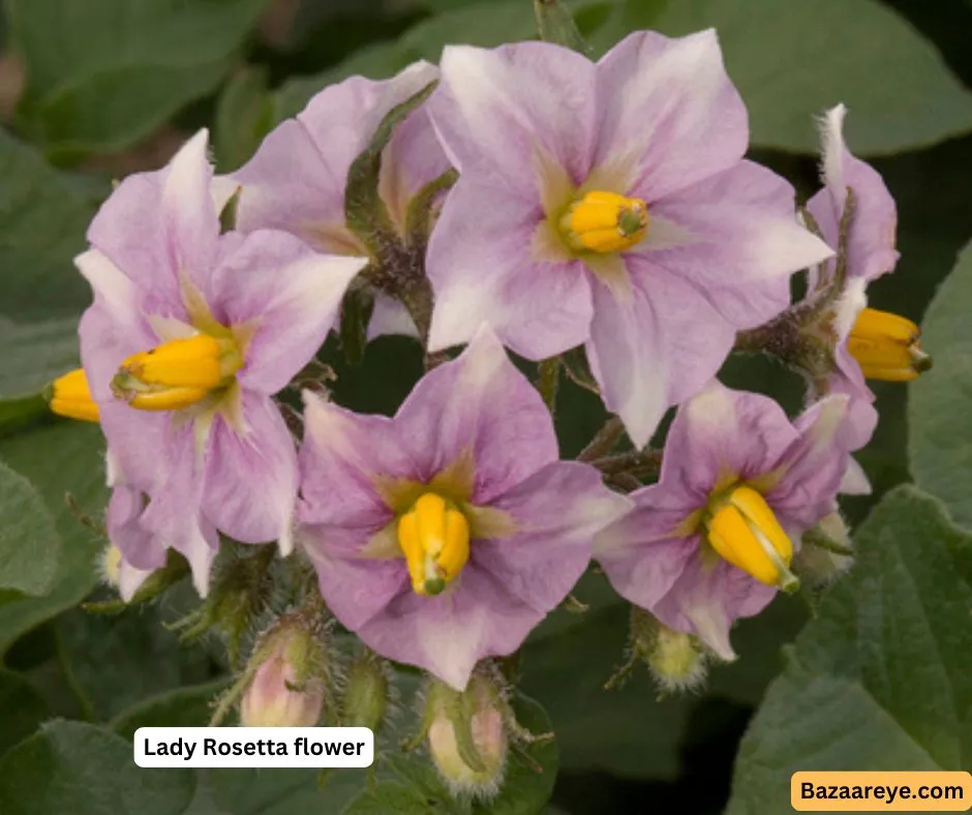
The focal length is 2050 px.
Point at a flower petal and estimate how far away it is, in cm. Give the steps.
Location: (479, 420)
Opposite edges: (419, 381), (545, 463)
Span in the image = √((545 - 419)² + (463 - 381)²) = 150 px
Actual span ≈ 1.2 cm
Distance from the camera = focal length × actual span / span in the image = 2050 × 1.2 / 150 = 16.4 cm
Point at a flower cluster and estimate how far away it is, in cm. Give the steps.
Location: (491, 273)
Opposite edges: (57, 391), (907, 323)
Span in the image = √((907 - 57)² + (391 - 323)²) = 853 px
Actual span ≈ 7.0 cm
Distance from the camera = focal length × actual span / span in the image = 2050 × 7.0 / 853 = 16.8 cm
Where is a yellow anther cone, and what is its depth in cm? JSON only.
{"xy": [433, 543], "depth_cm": 15.9}
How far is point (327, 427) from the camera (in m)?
0.16
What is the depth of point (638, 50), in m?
0.17
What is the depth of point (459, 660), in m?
0.17
